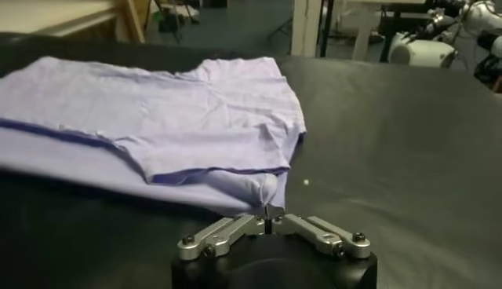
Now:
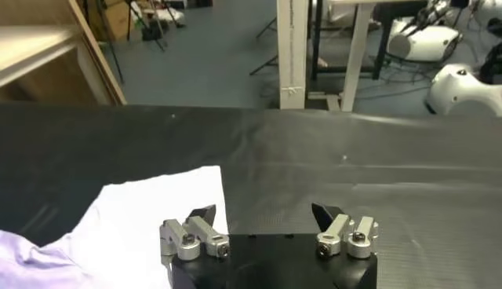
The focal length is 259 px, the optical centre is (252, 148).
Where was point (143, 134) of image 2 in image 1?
[197, 62]
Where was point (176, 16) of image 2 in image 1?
[192, 13]
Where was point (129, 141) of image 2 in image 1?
[187, 64]
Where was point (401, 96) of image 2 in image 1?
hidden
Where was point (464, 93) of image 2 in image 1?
hidden
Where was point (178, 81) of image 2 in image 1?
hidden
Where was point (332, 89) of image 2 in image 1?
hidden
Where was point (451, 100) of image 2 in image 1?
hidden
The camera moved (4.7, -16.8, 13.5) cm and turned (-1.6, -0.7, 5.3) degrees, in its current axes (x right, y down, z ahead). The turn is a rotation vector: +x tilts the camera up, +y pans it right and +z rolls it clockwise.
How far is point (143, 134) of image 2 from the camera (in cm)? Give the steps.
Same point in image 1: (197, 62)
Lens distortion: small
With the camera's turn undone = (197, 62) rotated by (1.6, 0.7, -5.3) degrees = (192, 60)
Parallax in y = 60 − 134 = -74 px
Pixels from centre = 60 − 148 = -88 px
Depth = (focal length × move down − pixels from centre × move ahead) ÷ parallax = (259 × (-16.8) − (-88) × 13.5) ÷ (-74) = (-4351.2 − (-1188)) ÷ (-74) = -3163.2 ÷ (-74) = 42.7 cm
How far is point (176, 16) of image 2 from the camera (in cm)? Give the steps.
Same point in image 1: (192, 13)
Lens distortion: small
With the camera's turn undone = (192, 13) rotated by (1.6, 0.7, -5.3) degrees = (182, 10)
Parallax in x = 182 − 176 = 6 px, too small to triangulate
Depth by eye ≈ 388.8 cm
